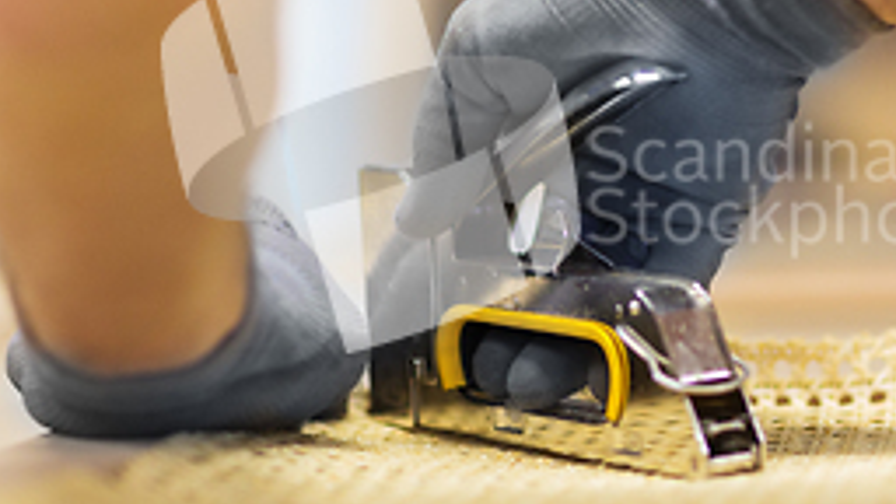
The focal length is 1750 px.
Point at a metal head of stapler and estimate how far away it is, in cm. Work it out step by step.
Position in the image: (558, 302)
Endpoints: (365, 173), (747, 470)
Size in the image = sqrt((747 - 365)^2 + (470 - 173)^2) = 484 px
Physical size ≈ 15.0 cm
Depth = focal length * physical size / size in the image = 1750 * 15.0 / 484 = 54.2 cm
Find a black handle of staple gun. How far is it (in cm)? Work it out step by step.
Position in the image: (554, 148)
Endpoints: (456, 239), (656, 64)
Size in the image = sqrt((656 - 456)^2 + (239 - 64)^2) = 266 px
Physical size ≈ 8.6 cm
Depth = focal length * physical size / size in the image = 1750 * 8.6 / 266 = 56.6 cm
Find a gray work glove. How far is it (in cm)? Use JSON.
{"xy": [673, 15], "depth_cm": 59.4}
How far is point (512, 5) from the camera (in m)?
0.594
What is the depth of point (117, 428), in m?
0.529
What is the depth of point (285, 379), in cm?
55.6
